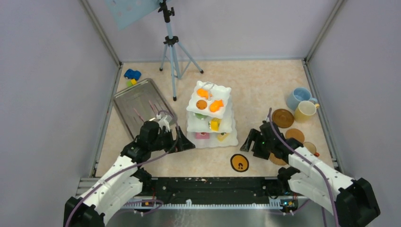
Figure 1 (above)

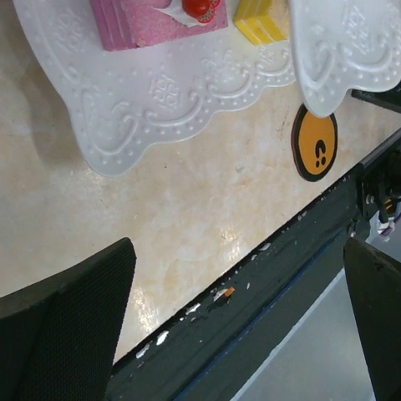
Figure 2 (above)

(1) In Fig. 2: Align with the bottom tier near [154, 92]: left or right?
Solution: Left
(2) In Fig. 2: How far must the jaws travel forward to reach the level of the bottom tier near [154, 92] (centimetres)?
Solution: 10.5 centimetres
